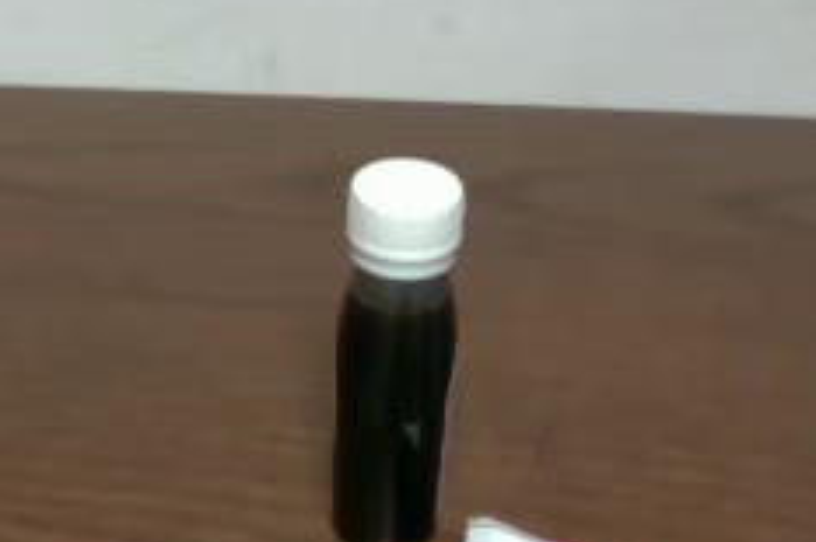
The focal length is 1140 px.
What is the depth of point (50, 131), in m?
0.58
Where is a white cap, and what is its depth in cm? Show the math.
Position in the image: (404, 197)
Endpoints: (406, 159), (406, 277)
Size in the image = 277 - 159 = 118 px
Physical size ≈ 3.1 cm
Depth = focal length * physical size / size in the image = 1140 * 3.1 / 118 = 29.9 cm
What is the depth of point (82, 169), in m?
0.55
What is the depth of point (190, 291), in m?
0.46
